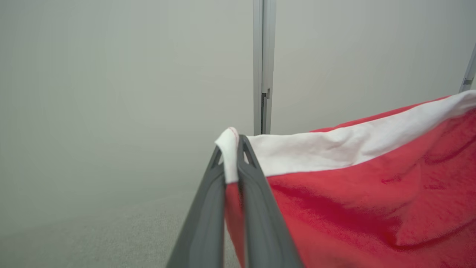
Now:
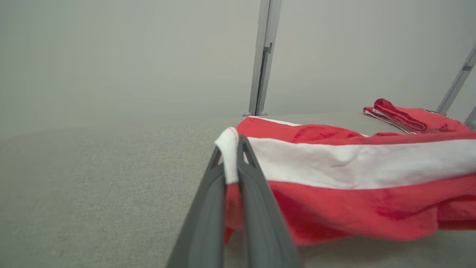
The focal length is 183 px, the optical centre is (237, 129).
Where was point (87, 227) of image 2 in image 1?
out of view
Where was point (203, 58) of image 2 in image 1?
[200, 113]
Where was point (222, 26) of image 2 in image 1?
[216, 79]
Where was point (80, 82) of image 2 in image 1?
[72, 155]
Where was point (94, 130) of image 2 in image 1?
[85, 232]
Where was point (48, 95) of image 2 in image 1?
[40, 171]
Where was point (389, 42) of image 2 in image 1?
[387, 68]
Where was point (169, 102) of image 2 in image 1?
[168, 161]
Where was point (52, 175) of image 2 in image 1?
out of view
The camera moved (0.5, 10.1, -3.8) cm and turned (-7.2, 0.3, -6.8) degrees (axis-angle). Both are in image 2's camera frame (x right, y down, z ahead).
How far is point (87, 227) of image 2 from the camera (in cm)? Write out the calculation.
In image 1: out of view, so can't triangulate
Depth ≈ 17.6 cm
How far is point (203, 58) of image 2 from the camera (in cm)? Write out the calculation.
In image 1: (200, 113)
Lens distortion: small
With the camera's turn undone = (200, 113) rotated by (7.2, -0.3, 6.8) degrees = (202, 85)
Parallax in y = 85 - 58 = 27 px
Pixels from centre = 85 - 129 = -44 px
Depth = (focal length * move down - pixels from centre * move ahead) / parallax = (183 * 10.1 - (-44) * (-3.8)) / 27 = (1848.3 - 167.2) / 27 = 1681.1 / 27 = 62.3 cm
